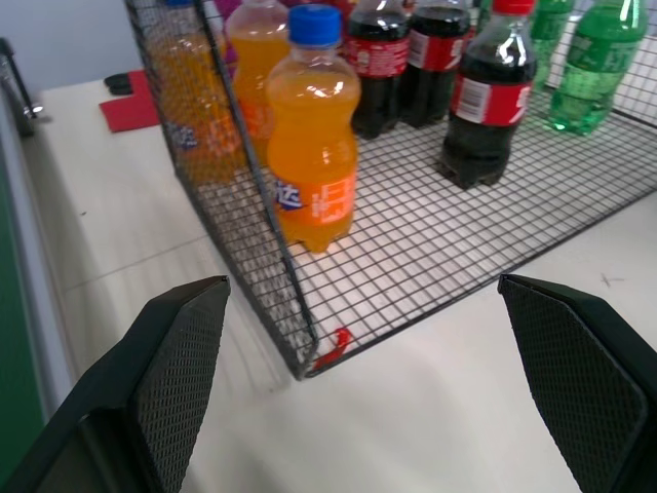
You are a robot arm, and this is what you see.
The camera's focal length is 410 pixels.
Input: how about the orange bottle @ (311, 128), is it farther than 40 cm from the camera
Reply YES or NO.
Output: NO
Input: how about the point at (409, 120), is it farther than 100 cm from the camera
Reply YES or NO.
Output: NO
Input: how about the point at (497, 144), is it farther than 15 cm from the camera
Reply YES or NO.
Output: YES
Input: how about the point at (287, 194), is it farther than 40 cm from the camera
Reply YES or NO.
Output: NO
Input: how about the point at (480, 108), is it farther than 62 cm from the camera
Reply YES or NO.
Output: NO
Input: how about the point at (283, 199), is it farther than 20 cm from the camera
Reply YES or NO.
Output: YES
